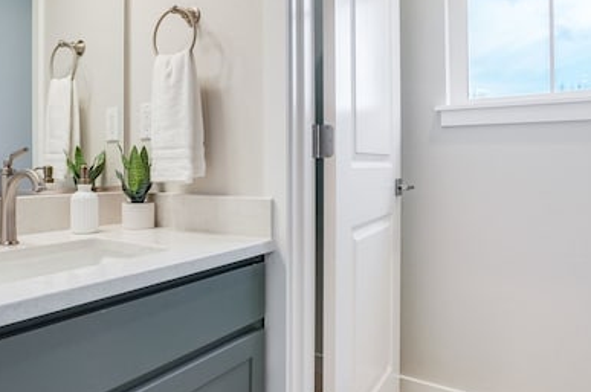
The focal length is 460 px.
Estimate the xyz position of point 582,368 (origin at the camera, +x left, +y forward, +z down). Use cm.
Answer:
(-96, 177, 58)

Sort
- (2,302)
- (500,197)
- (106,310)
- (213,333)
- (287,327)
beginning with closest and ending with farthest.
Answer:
(2,302) < (106,310) < (213,333) < (287,327) < (500,197)

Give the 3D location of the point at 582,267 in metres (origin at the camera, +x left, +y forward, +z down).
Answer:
(-0.96, 1.75, 0.24)

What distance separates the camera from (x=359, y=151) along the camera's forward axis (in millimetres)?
1403

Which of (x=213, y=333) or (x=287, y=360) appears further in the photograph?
(x=287, y=360)

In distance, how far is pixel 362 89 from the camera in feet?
4.63

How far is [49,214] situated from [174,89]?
0.50 metres

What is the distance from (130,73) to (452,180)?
1298 mm

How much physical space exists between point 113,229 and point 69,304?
0.67m

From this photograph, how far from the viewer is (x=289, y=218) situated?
1176mm

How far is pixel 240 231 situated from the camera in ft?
3.96

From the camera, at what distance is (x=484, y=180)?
1.87 meters

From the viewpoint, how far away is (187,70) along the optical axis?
4.01ft

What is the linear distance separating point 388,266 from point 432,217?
0.34 m

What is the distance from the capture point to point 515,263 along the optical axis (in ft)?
6.07

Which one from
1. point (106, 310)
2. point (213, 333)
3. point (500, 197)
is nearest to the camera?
point (106, 310)

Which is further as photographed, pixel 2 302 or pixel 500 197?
pixel 500 197

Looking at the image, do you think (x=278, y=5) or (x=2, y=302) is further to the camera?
(x=278, y=5)

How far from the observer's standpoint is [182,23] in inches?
51.9

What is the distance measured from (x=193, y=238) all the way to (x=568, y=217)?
4.38ft

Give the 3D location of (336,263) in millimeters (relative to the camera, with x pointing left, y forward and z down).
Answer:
(-101, 1253, 173)

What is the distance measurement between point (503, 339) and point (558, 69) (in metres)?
1.01

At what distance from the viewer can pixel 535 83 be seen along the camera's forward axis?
5.97 feet
